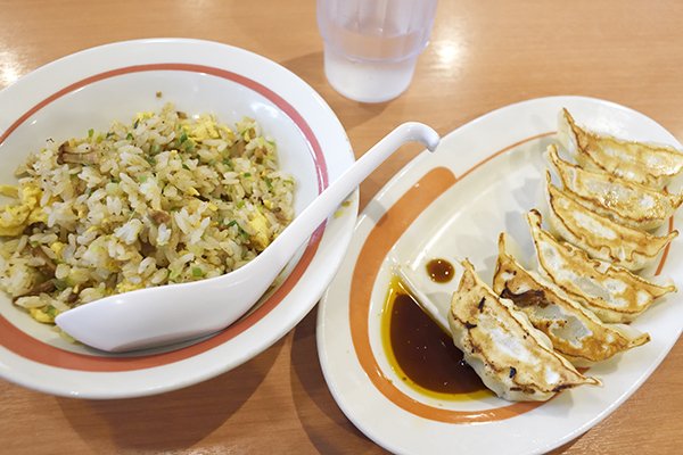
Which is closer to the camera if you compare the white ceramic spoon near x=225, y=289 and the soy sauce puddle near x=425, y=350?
the white ceramic spoon

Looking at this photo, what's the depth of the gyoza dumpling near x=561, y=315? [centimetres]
about 35.5 centimetres

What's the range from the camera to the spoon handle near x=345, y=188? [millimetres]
about 327 millimetres

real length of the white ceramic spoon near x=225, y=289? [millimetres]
about 148 millimetres

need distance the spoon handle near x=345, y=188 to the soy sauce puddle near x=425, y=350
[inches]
about 3.3 inches

